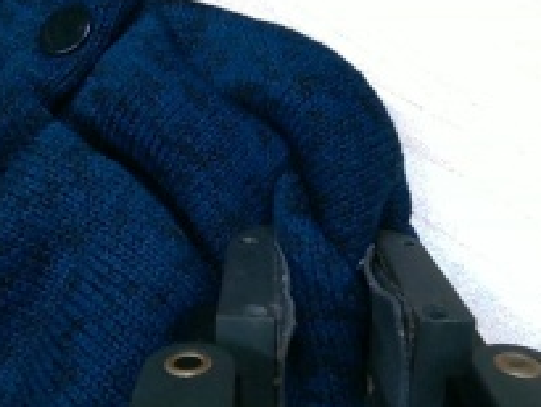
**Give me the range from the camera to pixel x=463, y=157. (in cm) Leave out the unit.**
12.3

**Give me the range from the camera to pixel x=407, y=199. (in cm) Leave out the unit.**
9.6

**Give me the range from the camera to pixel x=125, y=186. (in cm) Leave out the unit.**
8.3

